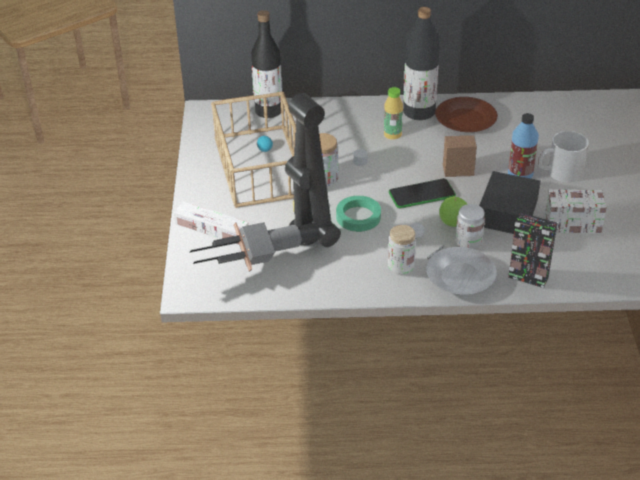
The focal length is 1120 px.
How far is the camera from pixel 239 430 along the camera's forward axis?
326.8 centimetres

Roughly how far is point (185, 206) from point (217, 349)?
92.3 cm

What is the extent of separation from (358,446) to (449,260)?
2.825 ft

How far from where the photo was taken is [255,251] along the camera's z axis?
250.5 centimetres

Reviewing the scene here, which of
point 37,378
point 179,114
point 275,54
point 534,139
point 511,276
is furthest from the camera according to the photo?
point 179,114

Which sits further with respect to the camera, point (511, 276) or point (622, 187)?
point (622, 187)

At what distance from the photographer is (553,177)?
9.230 ft

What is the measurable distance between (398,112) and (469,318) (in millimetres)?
954

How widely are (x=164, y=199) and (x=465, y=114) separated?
1.438m

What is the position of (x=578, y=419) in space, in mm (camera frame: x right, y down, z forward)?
(759, 527, 3279)

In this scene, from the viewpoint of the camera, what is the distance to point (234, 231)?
2621 millimetres

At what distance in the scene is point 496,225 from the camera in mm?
2658

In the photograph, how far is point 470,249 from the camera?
2.588 meters

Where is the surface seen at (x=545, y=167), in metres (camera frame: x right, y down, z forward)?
(0.566, -0.182, 2.804)

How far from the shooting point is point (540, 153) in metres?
2.894

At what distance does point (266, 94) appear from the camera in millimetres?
2906

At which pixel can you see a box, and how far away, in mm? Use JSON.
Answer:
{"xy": [206, 221], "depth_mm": 2649}

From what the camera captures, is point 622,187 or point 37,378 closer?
point 622,187
